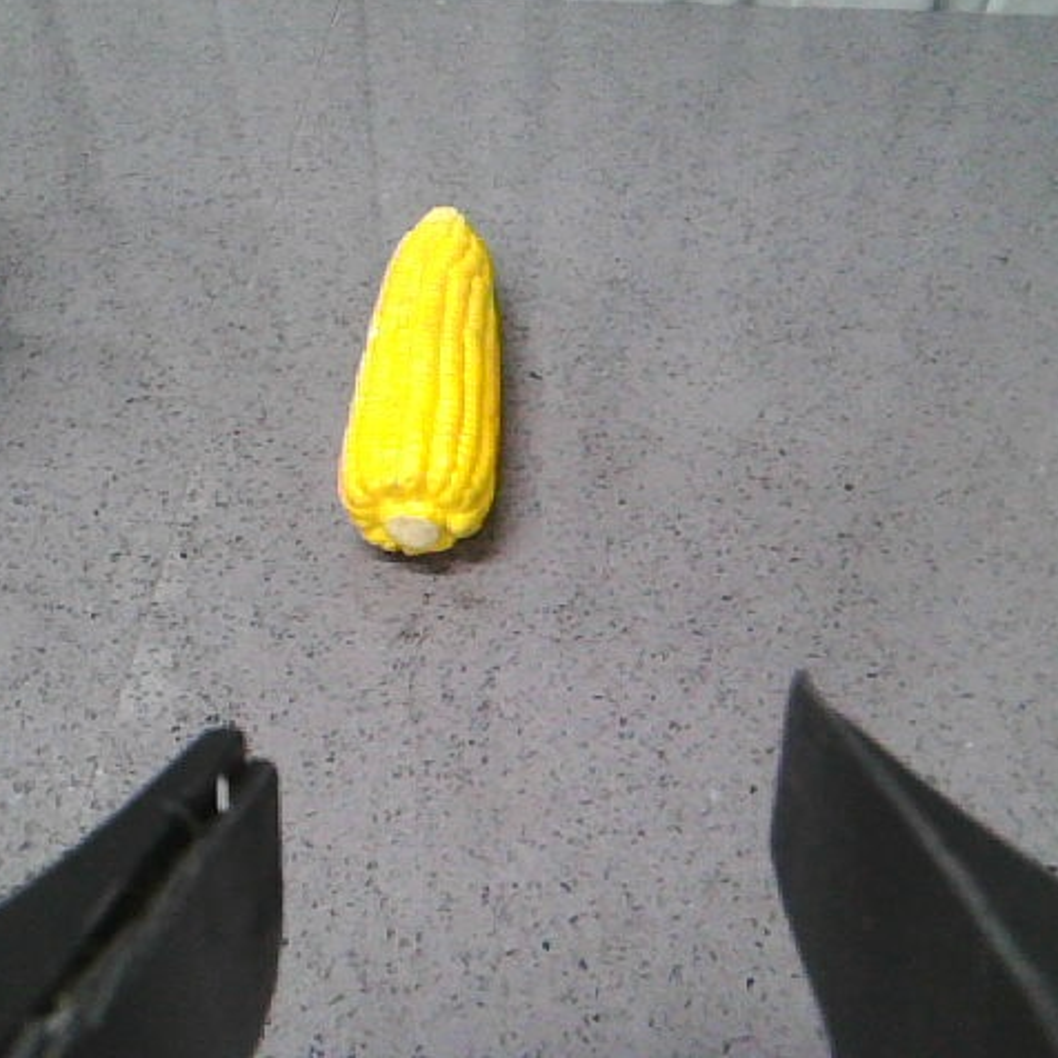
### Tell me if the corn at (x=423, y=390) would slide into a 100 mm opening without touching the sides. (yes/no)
yes

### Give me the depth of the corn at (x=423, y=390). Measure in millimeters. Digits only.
362

